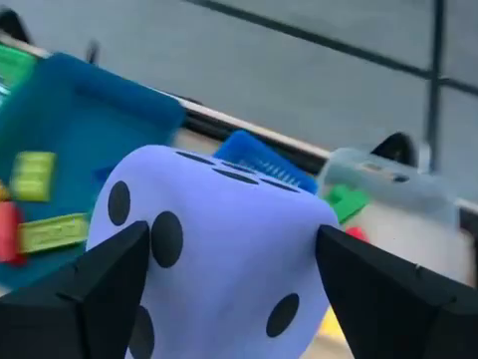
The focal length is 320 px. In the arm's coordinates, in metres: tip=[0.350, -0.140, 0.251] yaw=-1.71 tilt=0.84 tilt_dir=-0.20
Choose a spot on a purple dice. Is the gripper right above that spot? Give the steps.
Purple dice: at (234, 303)
Going straight down, the gripper lands at: (234, 235)
Gap right in the image ≈ -0.002 m
Gap up in the image ≈ -0.022 m
Image right, in the arm's axes = (cos(yaw), sin(yaw)) = (cos(-1.71), sin(-1.71)) = (-0.139, -0.990)
Image up, in the arm's axes = (-sin(yaw), cos(yaw)) = (0.990, -0.139)
Move = gap right · image right + gap up · image up = -0.002 · (-0.139, -0.990) + (-0.022) · (0.990, -0.139) = (-0.022, 0.005) m
Goal = tip + move = (0.350, -0.140) + (-0.022, 0.005) = (0.328, -0.135) m
Distance to move = √((-0.022)² + 0.005²) = 0.023 m
Lined up (within 0.02 m)? 0.023 ≥ 0.02, so no
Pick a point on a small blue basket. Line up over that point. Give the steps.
Small blue basket: at (243, 150)
Going straight down, the gripper lands at: (234, 235)
Gap right in the image ≈ 0.050 m
Gap up in the image ≈ 0.175 m
Image right, in the arm's axes = (cos(yaw), sin(yaw)) = (cos(-1.71), sin(-1.71)) = (-0.139, -0.990)
Image up, in the arm's axes = (-sin(yaw), cos(yaw)) = (0.990, -0.139)
Move = gap right · image right + gap up · image up = 0.050 · (-0.139, -0.990) + 0.175 · (0.990, -0.139) = (0.166, -0.074) m
Goal = tip + move = (0.350, -0.140) + (0.166, -0.074) = (0.516, -0.214) m
Distance to move = √(0.166² + (-0.074)²) = 0.182 m
Lined up before moving (within 0.02 m)? 0.182 ≥ 0.02, so no
